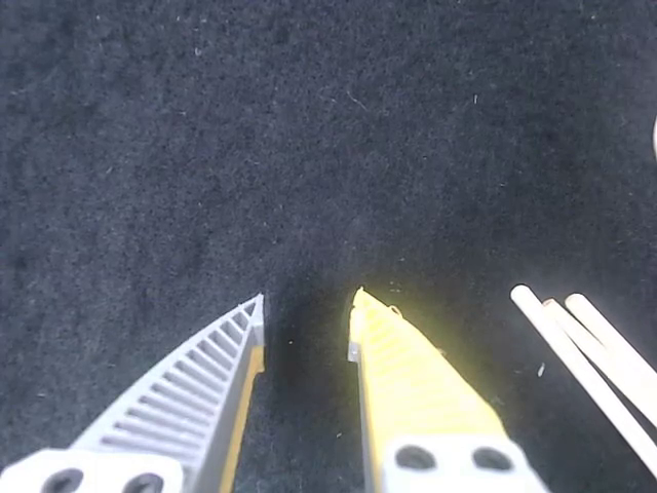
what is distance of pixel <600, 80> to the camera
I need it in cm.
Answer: It's about 14.1 cm away.
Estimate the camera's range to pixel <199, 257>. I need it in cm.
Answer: The depth is 13.4 cm.
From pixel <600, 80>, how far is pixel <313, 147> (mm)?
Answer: approx 89 mm
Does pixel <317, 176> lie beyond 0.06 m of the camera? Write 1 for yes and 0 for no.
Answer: 1
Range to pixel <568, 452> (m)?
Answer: Pixel <568, 452> sits about 0.139 m away.
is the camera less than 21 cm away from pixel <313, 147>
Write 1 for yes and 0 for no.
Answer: 1
